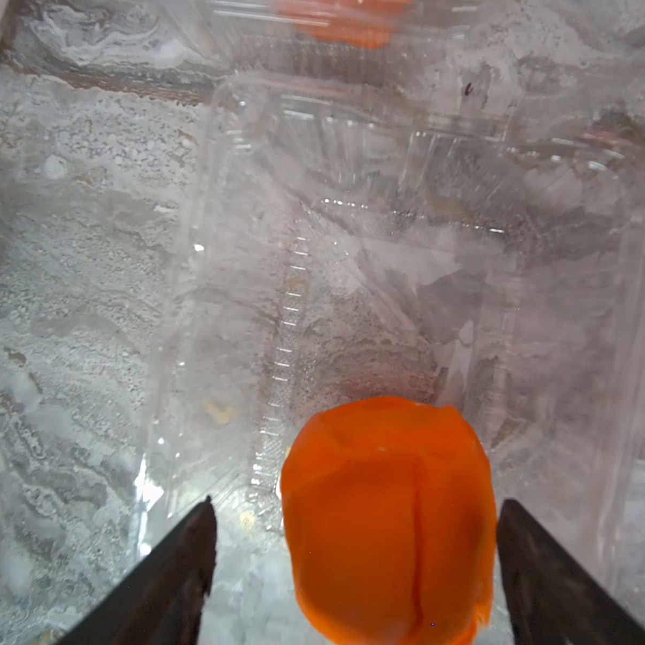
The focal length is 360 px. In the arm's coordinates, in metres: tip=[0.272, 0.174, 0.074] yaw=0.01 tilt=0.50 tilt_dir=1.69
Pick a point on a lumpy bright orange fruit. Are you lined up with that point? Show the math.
Lumpy bright orange fruit: pixel (385, 485)
Going straight down, the gripper lands at: (353, 520)
Error right in the picture: about 0.008 m
Error up in the picture: about 0.007 m
Picture right, in the arm's axes = (cos(yaw), sin(yaw)) = (cos(0.01), sin(0.01)) = (1.000, 0.010)
Picture up, in the arm's axes = (-sin(yaw), cos(yaw)) = (-0.010, 1.000)
Move = error right * picture right + error up * picture up = 0.008 * (1.000, 0.010) + 0.007 * (-0.010, 1.000) = (0.008, 0.007) m
New position = tip + move = (0.272, 0.174) + (0.008, 0.007) = (0.280, 0.181) m
Length of the move = sqrt(0.008^2 + 0.007^2) = 0.011 m
Lined up (within 0.02 m)? 0.011 < 0.02, so yes
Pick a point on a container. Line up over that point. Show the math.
Container: pixel (413, 253)
Going straight down, the gripper lands at: (353, 520)
Error right in the picture: about 0.022 m
Error up in the picture: about 0.078 m
Picture right, in the arm's axes = (cos(yaw), sin(yaw)) = (cos(0.01), sin(0.01)) = (1.000, 0.010)
Picture up, in the arm's axes = (-sin(yaw), cos(yaw)) = (-0.010, 1.000)
Move = error right * picture right + error up * picture up = 0.022 * (1.000, 0.010) + 0.078 * (-0.010, 1.000) = (0.021, 0.078) m
New position = tip + move = (0.272, 0.174) + (0.021, 0.078) = (0.293, 0.252) m
Length of the move = sqrt(0.021^2 + 0.078^2) = 0.081 m
Already lined up (within 0.02 m)? 0.081 >= 0.02, so no
